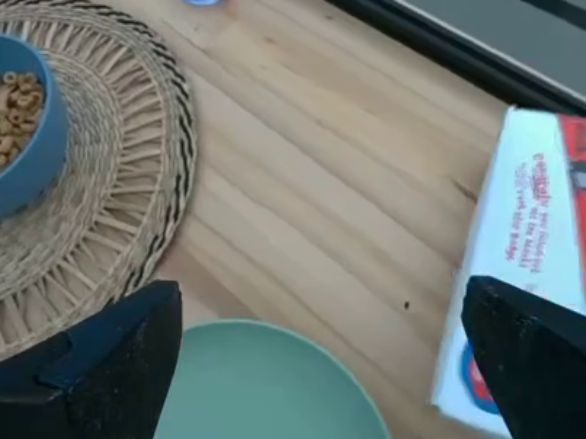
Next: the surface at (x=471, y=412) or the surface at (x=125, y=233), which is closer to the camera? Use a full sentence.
Of the surface at (x=471, y=412) and the surface at (x=125, y=233), the one in front from the camera's view is the surface at (x=471, y=412).
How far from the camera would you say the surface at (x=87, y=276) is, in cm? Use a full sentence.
From where the picture was taken, the surface at (x=87, y=276) is about 35cm away.
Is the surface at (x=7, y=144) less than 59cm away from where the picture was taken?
yes
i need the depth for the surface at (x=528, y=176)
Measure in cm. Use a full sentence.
Looking through the camera, the surface at (x=528, y=176) is about 28cm away.
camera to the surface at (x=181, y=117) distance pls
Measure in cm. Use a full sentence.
In camera coordinates, the surface at (x=181, y=117) has a depth of 39cm.
